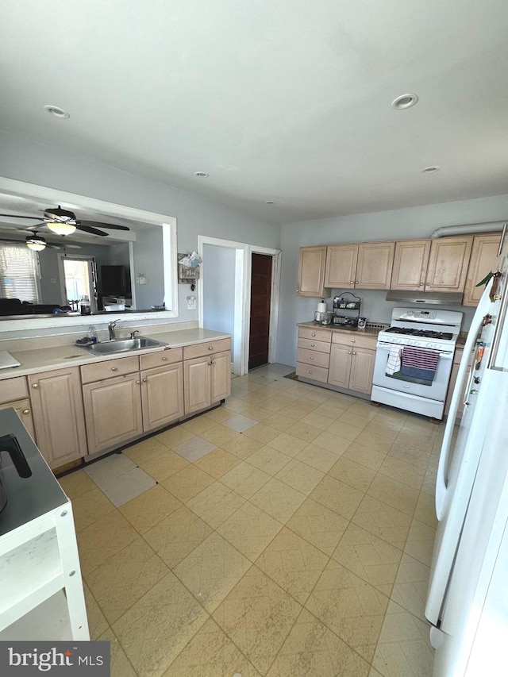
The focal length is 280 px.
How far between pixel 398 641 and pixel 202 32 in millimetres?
2794

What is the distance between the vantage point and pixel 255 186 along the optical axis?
9.82ft

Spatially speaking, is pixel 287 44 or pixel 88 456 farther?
pixel 88 456

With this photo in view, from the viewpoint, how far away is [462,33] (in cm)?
114

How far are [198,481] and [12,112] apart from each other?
2.83 meters

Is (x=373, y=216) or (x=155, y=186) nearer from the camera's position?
(x=155, y=186)

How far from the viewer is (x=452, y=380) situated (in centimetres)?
312

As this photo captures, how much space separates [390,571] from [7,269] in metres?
4.49

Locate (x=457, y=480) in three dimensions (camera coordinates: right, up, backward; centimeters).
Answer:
(79, -55, -108)

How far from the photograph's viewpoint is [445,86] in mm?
1433

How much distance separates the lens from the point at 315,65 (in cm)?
133

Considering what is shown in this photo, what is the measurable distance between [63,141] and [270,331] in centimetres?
377

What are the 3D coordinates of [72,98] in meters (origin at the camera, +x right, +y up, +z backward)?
(-1.05, 1.39, -1.61)

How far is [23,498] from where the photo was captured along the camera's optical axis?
29.6 inches

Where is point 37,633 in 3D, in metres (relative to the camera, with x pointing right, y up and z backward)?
(-0.66, -0.89, -0.85)

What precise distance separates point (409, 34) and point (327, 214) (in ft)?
10.3

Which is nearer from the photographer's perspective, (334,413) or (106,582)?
(106,582)

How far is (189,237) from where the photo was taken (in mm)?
3428

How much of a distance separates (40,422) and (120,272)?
299 centimetres

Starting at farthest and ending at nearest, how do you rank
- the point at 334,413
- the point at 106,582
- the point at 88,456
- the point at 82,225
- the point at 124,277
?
the point at 124,277
the point at 334,413
the point at 82,225
the point at 88,456
the point at 106,582

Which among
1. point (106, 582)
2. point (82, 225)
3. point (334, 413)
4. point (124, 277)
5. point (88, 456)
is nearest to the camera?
point (106, 582)

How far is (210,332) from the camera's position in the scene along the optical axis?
348cm

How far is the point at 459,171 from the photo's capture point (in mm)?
2463
